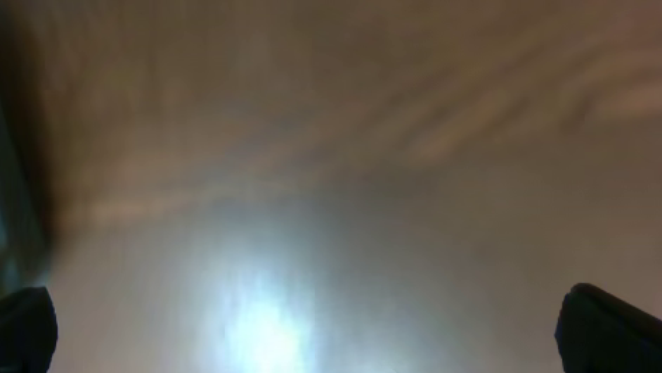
Estimate, in the real 3D scene, the distance from the surface at (62, 216) to the surface at (307, 321). Measure in cm. Use a full sentence. Answer: Taking depth into account, the surface at (62, 216) and the surface at (307, 321) are 18.5 cm apart.
Please compute the straight-line distance between the surface at (160, 320) and the surface at (97, 311). Measure in cm. Use a full sentence. Answer: The estimated distance from the surface at (97, 311) to the surface at (160, 320) is 4.7 cm.
Is the camera more than 20 cm away from the surface at (246, 137)? Answer: Yes.
Depth reading at the surface at (307, 321) (cm)? Use a full sentence. Answer: From where the picture was taken, the surface at (307, 321) is about 31.6 cm away.
